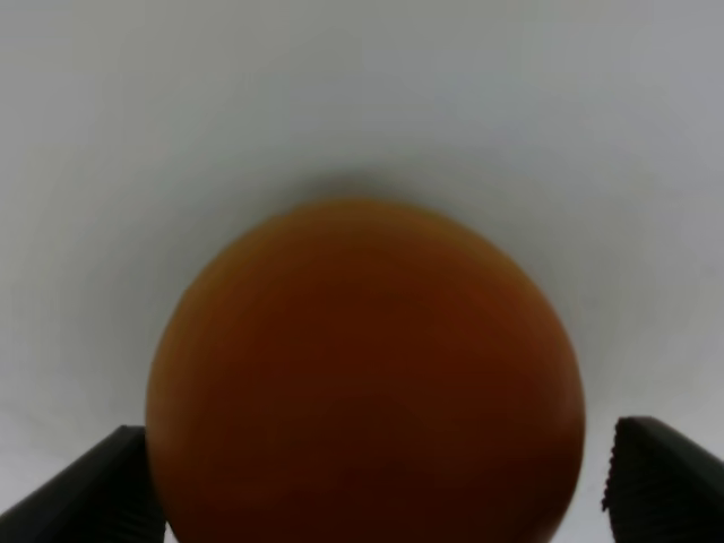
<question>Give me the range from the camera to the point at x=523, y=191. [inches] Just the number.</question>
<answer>4.6</answer>
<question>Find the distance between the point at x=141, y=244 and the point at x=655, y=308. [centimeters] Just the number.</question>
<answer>9.0</answer>
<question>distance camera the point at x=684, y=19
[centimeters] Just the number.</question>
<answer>10.9</answer>
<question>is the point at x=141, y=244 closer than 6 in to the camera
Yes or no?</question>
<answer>Yes</answer>
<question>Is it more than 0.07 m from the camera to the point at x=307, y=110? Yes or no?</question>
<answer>Yes</answer>
